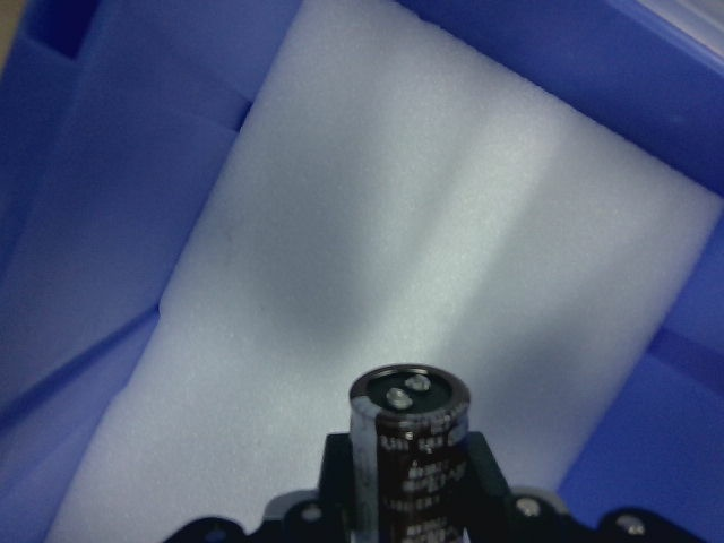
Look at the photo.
(1) Please report the distance between the lens and the spot at pixel [131, 431]. (in m) A rough figure will do.
Solution: In camera coordinates, the spot at pixel [131, 431] has a depth of 0.23 metres.
(2) Could you estimate how far the spot at pixel [153, 138] is from the camera in m? A rough figure will do.
Solution: The estimated depth of the spot at pixel [153, 138] from the camera is 0.15 metres.
(3) What is the true 3D distance from the spot at pixel [153, 138] to the spot at pixel [131, 431] in m? A rough figure will do.
Solution: The direct distance between the spot at pixel [153, 138] and the spot at pixel [131, 431] works out to 0.15 metres.
(4) Depth reading at the spot at pixel [300, 316] in m? A rough figure will do.
Solution: Relative to the camera, the spot at pixel [300, 316] sits at a depth of 0.23 metres.
